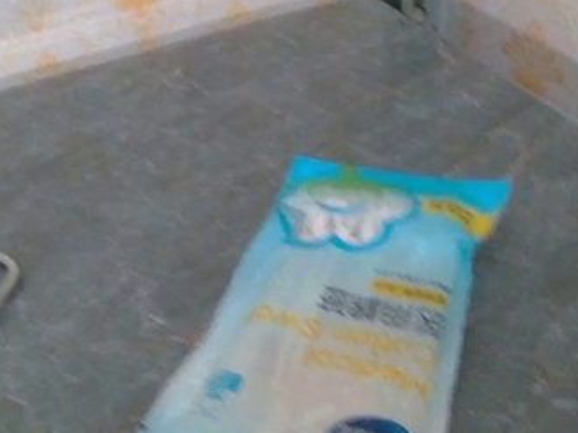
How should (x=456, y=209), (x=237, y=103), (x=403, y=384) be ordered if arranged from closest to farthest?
1. (x=403, y=384)
2. (x=456, y=209)
3. (x=237, y=103)

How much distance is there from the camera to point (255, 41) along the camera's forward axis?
0.453m

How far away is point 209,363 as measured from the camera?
0.769 ft

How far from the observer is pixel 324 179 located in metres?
0.303

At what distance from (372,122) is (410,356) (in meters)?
0.165

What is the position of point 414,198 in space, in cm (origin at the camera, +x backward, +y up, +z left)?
(-28.4, 0.7, -5.0)

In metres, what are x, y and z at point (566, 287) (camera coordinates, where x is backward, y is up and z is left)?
(-0.262, -0.025, -0.101)

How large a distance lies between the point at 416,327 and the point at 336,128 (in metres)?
0.152

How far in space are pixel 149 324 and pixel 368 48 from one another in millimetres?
245

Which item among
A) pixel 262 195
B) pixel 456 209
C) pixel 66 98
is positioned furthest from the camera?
pixel 66 98

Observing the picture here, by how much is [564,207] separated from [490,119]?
0.245ft

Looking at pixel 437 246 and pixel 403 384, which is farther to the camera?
pixel 437 246

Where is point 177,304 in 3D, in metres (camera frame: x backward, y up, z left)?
(-0.269, -0.034, 0.044)

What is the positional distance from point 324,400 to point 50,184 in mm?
197

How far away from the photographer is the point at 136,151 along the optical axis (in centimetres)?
36.1

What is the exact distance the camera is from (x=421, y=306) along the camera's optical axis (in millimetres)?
240

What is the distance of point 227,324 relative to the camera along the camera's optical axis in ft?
0.811

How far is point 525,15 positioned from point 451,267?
265 mm

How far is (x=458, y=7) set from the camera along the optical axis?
0.511 metres

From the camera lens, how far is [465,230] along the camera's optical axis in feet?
0.871

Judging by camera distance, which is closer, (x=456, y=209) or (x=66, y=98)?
(x=456, y=209)

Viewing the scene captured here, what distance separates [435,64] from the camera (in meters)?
0.405

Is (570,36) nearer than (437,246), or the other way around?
(437,246)
